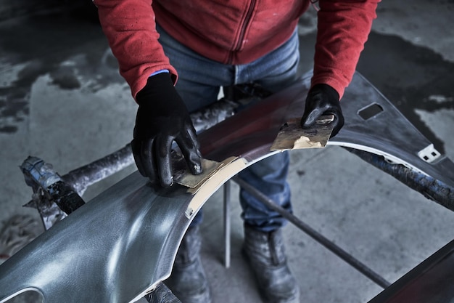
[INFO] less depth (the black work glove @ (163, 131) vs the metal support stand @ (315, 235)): The black work glove
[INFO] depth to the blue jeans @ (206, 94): 193 centimeters
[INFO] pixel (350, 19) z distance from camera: 167 centimeters
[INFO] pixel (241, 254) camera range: 239 centimeters
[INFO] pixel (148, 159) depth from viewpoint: 147 centimeters
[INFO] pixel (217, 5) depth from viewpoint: 168 centimeters
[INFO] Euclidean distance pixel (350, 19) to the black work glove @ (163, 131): 52 centimeters
